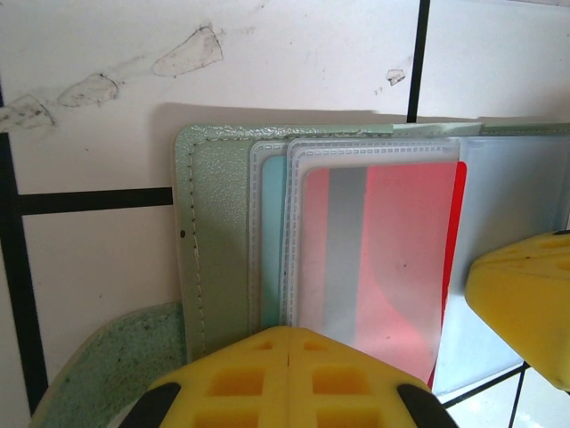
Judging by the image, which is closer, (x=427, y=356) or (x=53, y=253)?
(x=53, y=253)

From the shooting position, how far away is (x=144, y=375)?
8.2 centimetres

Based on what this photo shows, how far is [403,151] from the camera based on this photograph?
94 millimetres

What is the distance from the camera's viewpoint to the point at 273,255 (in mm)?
85

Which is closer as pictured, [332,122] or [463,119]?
[332,122]

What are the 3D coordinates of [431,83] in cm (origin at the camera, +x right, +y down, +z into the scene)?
(4.4, -4.0, 10.4)

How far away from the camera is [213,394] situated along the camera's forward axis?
6.7cm

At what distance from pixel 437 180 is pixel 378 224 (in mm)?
24

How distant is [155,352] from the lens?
0.268ft

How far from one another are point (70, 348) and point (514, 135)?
14.3 centimetres

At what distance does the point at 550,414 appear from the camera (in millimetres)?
209

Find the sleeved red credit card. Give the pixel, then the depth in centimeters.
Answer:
(383, 259), 10.0 centimeters

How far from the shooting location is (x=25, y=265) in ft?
0.222

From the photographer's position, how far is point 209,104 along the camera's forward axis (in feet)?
0.251

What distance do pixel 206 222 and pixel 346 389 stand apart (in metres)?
0.046

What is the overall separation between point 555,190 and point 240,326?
0.134 metres

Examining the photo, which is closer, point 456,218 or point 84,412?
point 84,412

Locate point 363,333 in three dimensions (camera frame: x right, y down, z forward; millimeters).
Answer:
(24, 35, 104)
